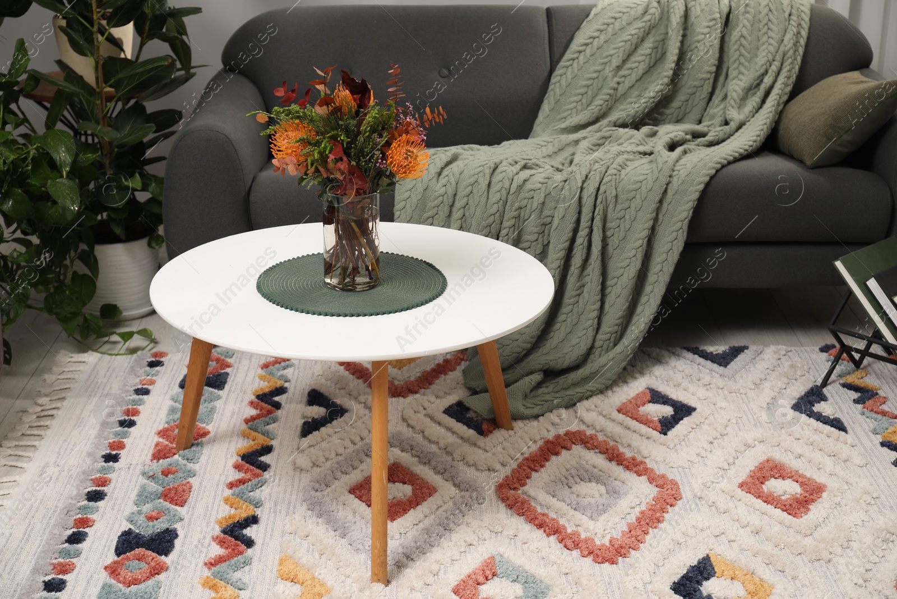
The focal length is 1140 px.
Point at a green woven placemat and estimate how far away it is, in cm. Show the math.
Location: (329, 302)
Edge pixels: (255, 287), (446, 284)
Size in the image = sqrt((446 - 255)**2 + (287 - 284)**2) = 191 px
Actual size ~ 37.6 cm
Distance from the camera = focal length * actual size / size in the image = 1140 * 37.6 / 191 = 224.4 cm
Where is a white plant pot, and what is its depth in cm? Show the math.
Location: (125, 278)
Edge pixels: (119, 319), (130, 242)
Size in the image = sqrt((130 - 119)**2 + (319 - 242)**2) = 78 px
Actual size ~ 21.4 cm
Distance from the camera = focal length * actual size / size in the image = 1140 * 21.4 / 78 = 312.8 cm
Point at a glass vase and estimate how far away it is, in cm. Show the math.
Location: (352, 242)
Edge pixels: (351, 290), (354, 196)
Size in the image = sqrt((354 - 351)**2 + (290 - 196)**2) = 94 px
Actual size ~ 18.5 cm
Distance from the camera = focal length * actual size / size in the image = 1140 * 18.5 / 94 = 224.4 cm
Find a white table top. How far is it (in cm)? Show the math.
Location: (422, 330)
Edge pixels: (150, 295), (551, 295)
Size in the image = 551 - 150 = 401 px
Actual size ~ 76.7 cm
Distance from the camera = focal length * actual size / size in the image = 1140 * 76.7 / 401 = 218.0 cm
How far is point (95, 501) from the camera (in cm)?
229.1
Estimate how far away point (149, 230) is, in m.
3.154
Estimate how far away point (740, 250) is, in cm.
290.6
